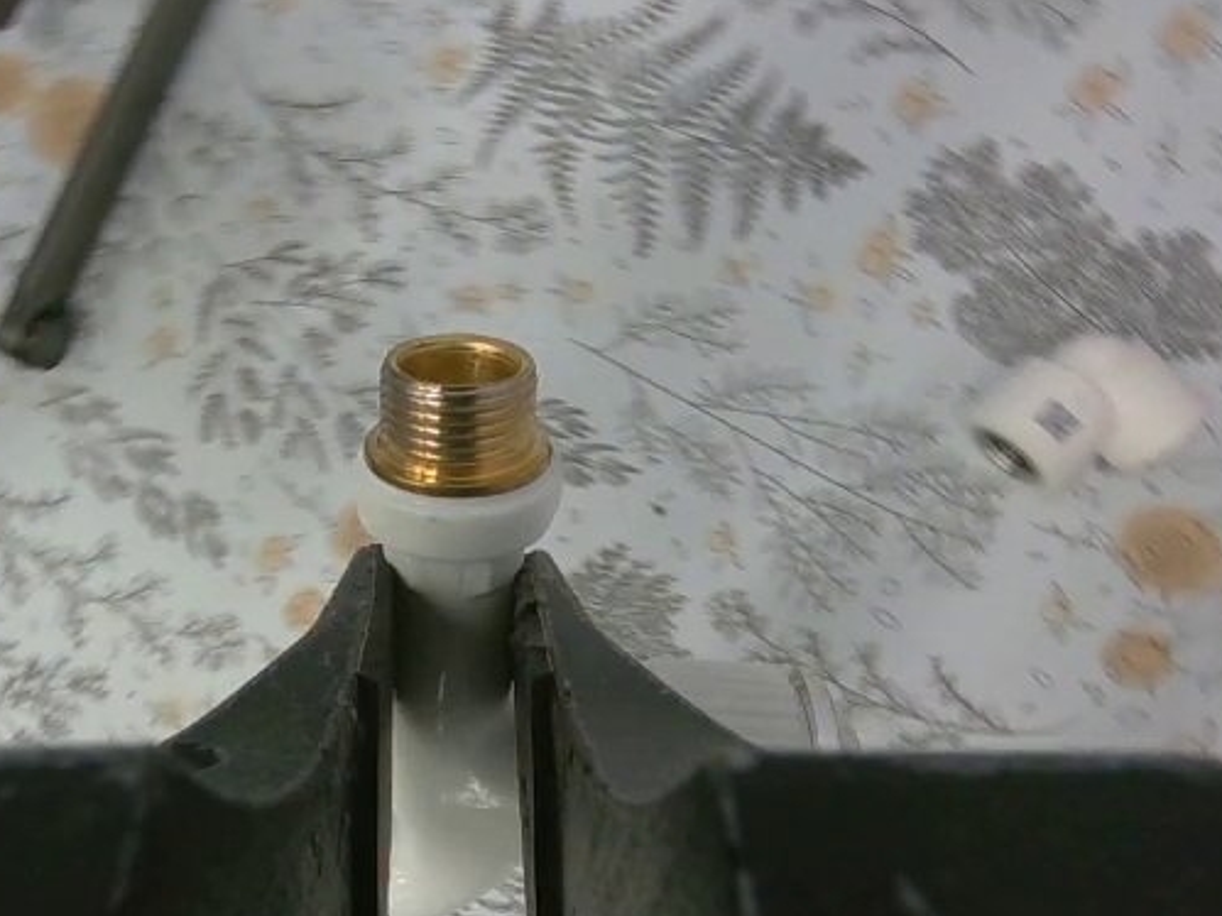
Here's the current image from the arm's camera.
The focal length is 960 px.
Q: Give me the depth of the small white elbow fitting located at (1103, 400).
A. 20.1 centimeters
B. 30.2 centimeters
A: B
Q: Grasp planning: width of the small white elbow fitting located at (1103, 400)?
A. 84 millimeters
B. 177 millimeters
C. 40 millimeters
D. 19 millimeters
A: C
